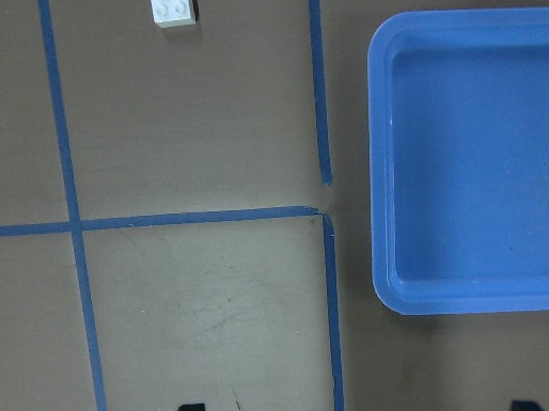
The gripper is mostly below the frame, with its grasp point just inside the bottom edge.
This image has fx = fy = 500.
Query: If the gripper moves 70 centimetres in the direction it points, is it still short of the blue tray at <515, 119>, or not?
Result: Nope
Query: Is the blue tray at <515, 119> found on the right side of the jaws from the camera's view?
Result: Yep
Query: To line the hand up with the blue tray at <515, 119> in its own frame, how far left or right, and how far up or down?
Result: Right by 16.5 centimetres and up by 12.6 centimetres
